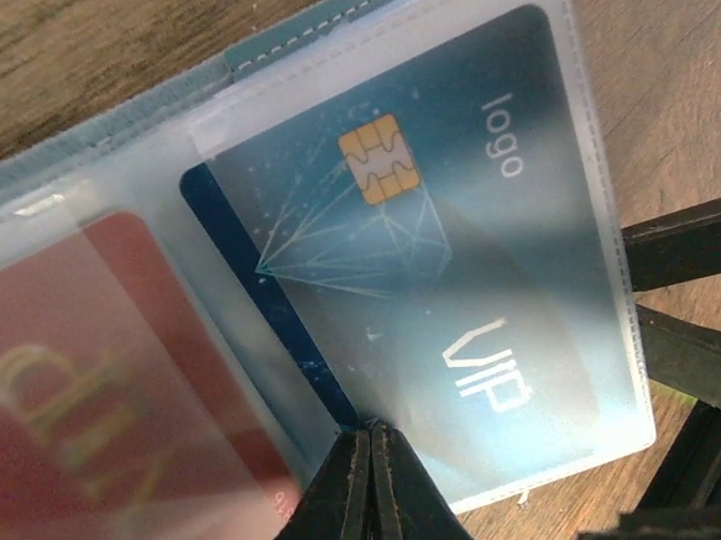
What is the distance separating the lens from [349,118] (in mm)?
66

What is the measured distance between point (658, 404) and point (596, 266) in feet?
0.457

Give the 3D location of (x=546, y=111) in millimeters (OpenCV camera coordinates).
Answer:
(25, -22, 66)

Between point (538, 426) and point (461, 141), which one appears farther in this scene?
point (538, 426)

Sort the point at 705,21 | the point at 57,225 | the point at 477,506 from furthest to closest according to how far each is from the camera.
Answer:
the point at 705,21 > the point at 477,506 > the point at 57,225

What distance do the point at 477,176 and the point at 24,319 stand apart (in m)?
0.060

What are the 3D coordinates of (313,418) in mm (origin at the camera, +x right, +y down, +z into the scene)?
(-8, 25, 83)

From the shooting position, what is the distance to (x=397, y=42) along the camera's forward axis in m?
0.062

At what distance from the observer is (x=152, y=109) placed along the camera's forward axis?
0.070 meters

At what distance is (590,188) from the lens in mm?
72

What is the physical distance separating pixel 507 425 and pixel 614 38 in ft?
0.367

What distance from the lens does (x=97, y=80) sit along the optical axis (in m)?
0.070

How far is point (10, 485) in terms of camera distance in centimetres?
5.4

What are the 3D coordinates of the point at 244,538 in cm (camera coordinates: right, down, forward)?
(-1.8, 4.0, 7.2)

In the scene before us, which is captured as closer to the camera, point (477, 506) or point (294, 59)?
point (294, 59)

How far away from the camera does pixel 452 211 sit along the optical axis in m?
0.072

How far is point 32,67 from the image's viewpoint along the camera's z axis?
0.216 ft

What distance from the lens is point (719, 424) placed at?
0.713 feet

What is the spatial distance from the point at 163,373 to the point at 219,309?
0.011 meters

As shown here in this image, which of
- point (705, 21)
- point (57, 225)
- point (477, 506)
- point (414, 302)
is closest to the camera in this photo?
point (57, 225)

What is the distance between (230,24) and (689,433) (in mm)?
234

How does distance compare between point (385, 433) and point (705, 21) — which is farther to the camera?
point (705, 21)
